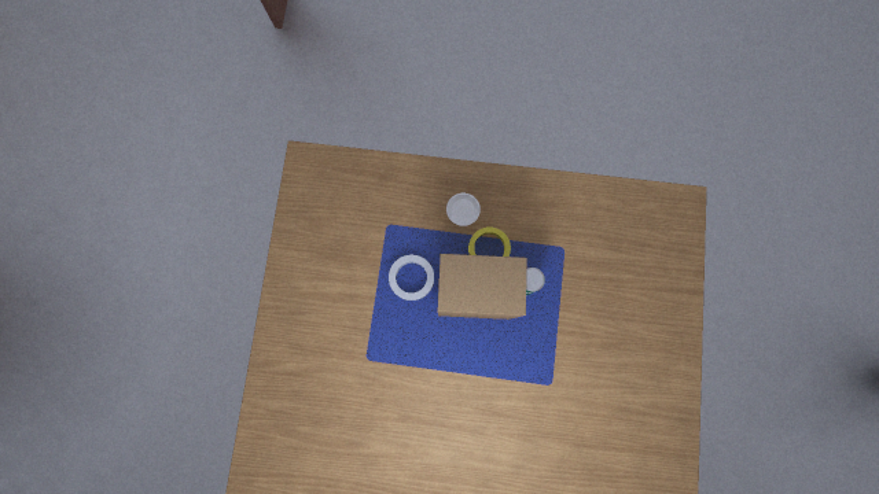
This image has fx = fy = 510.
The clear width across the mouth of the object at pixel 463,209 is 75 mm.
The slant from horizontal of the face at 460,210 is 1°.
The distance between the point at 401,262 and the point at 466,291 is 285 mm.
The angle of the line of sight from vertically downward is 10°.
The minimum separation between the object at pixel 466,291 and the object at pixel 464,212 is 110 mm.
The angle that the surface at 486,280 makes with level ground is 0°.
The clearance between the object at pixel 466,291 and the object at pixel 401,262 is 14 mm.
